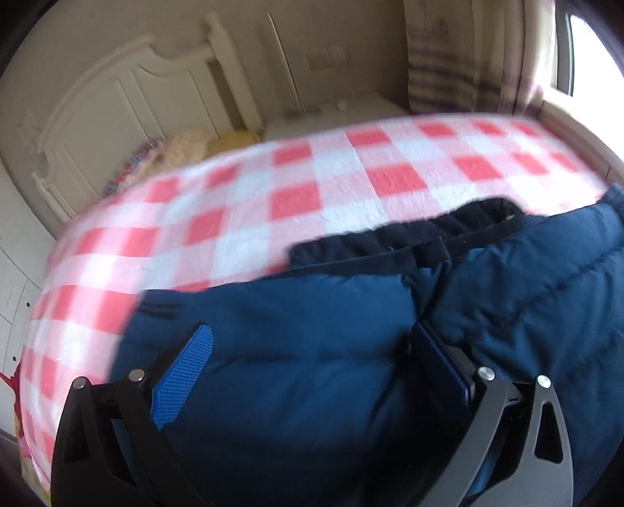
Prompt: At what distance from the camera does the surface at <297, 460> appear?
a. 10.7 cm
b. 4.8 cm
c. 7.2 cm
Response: c.

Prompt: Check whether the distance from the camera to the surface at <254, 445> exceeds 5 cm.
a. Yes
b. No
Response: a.

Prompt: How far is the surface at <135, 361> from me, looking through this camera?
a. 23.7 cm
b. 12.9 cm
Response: b.

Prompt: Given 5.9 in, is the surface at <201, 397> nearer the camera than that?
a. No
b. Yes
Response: b.

